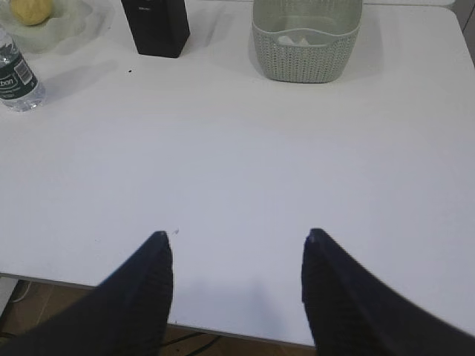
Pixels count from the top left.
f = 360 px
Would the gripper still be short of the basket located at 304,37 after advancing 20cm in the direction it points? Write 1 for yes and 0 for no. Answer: 1
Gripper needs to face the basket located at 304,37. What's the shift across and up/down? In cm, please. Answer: 9.9cm to the right, 2.6cm up.
